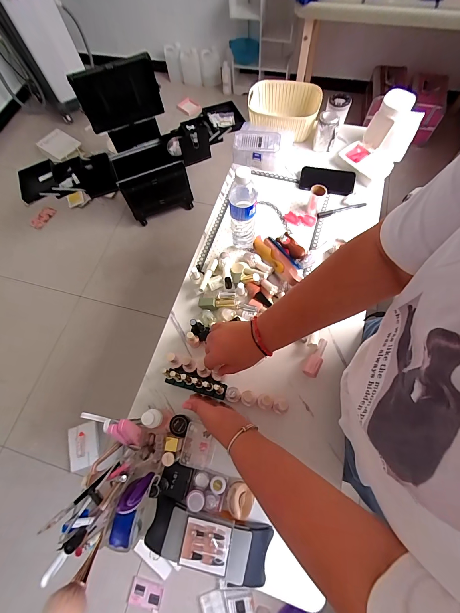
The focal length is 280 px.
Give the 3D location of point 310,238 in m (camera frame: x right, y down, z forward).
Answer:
(0.218, -0.184, 0.752)

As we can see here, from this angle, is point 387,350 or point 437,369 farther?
point 387,350

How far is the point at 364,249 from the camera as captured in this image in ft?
1.26

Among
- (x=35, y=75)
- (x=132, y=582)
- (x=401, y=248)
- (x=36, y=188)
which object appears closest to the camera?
(x=401, y=248)

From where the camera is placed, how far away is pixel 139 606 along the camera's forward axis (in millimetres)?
1017

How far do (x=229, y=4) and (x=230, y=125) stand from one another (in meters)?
0.90

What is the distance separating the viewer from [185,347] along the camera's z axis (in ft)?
2.11

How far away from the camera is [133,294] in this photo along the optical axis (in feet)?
5.02

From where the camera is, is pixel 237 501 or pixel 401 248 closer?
pixel 401 248

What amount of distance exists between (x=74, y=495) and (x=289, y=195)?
1826mm

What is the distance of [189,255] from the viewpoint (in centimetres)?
193.5

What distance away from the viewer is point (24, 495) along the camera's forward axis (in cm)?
144.7

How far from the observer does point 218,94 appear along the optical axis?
2156mm

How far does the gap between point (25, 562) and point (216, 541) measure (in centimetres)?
141.4

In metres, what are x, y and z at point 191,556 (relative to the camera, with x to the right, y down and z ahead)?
(-0.062, 0.402, 0.447)

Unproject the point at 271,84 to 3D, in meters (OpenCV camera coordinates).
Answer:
(0.125, -0.667, 0.835)

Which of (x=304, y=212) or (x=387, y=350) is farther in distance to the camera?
(x=304, y=212)

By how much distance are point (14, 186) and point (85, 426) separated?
164.4cm

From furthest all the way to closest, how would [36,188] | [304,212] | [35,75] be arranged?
[35,75] > [36,188] > [304,212]

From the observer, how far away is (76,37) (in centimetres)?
191.1

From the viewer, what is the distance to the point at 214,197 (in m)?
1.70

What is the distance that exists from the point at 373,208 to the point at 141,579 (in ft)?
5.01

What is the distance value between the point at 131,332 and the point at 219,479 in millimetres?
1128
